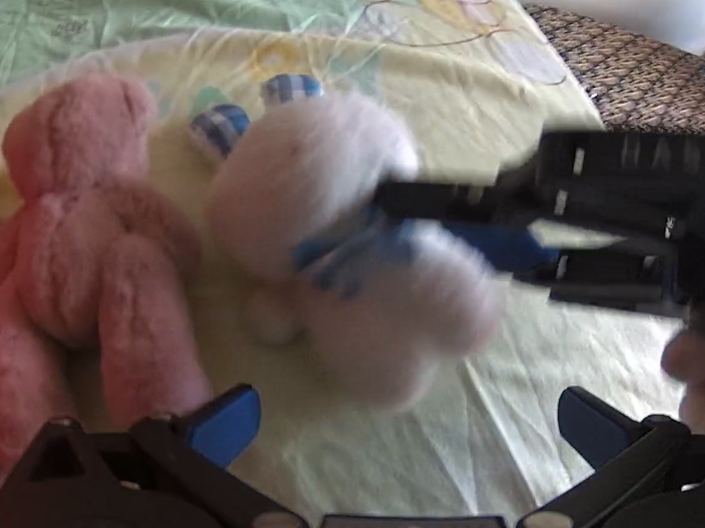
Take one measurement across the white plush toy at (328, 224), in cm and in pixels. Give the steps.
True size ≈ 11.5 cm
Edges: (264, 115), (425, 389)
Apparent size = sqrt((425 - 264)^2 + (389 - 115)^2) = 318 px
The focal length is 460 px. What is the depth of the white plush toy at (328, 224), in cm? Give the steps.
Distance = focal length * true size / apparent size = 460 * 11.5 / 318 = 16.6 cm
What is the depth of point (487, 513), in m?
0.170
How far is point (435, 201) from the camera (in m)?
0.144
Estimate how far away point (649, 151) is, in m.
0.098
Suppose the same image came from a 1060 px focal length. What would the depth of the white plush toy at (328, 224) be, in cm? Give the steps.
Distance = focal length * true size / apparent size = 1060 * 11.5 / 318 = 38.3 cm
